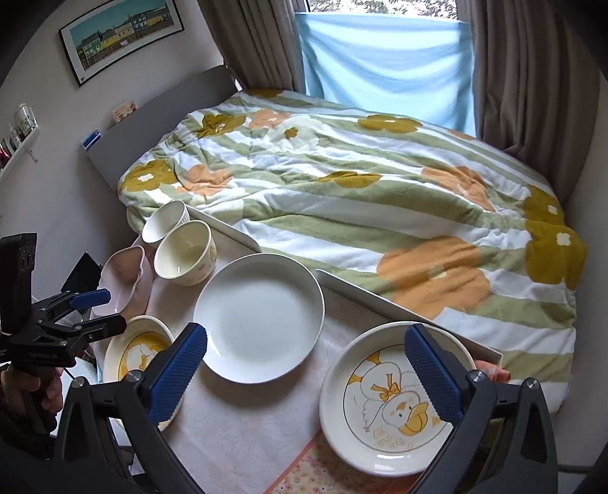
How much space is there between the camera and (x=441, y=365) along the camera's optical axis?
2.85 inches

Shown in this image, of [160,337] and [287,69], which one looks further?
[287,69]

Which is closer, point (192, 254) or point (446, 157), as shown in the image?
point (192, 254)

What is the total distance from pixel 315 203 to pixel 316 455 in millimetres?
562

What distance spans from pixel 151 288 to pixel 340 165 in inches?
26.66

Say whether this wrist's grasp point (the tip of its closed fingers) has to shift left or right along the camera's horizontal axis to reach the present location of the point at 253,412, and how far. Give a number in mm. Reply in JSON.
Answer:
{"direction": "left", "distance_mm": 64}

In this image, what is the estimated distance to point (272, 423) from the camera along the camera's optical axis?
225 mm

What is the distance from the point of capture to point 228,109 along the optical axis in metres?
1.147

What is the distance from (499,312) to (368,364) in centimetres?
38.5

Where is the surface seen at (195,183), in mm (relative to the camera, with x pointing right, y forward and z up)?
(-469, 887, 326)

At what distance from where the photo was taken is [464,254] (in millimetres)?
474

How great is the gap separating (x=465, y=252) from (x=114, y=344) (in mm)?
774

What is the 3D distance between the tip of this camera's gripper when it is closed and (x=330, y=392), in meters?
0.147

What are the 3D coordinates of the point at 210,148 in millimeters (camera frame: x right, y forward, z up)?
(-445, 949, 523)

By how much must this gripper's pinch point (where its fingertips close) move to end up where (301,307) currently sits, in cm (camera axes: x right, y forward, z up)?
(-0.5, 17.6, -2.7)

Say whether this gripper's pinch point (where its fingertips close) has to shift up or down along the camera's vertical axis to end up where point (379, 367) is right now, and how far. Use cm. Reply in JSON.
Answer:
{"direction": "down", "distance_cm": 9.0}

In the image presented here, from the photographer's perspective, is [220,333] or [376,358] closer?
[376,358]

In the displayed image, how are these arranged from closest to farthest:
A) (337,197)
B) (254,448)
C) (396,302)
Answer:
(254,448), (396,302), (337,197)

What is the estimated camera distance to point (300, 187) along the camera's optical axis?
25.29 inches

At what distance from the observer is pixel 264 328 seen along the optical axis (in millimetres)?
298

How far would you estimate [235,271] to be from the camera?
331 millimetres

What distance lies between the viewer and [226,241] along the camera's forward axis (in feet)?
1.302

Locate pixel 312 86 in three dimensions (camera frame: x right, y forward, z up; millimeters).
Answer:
(49, 1236, 1143)

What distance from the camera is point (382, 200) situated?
54.5cm

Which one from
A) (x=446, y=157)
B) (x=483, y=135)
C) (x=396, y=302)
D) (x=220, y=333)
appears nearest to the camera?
(x=220, y=333)

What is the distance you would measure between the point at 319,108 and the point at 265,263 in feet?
3.743

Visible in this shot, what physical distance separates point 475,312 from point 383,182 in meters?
0.386
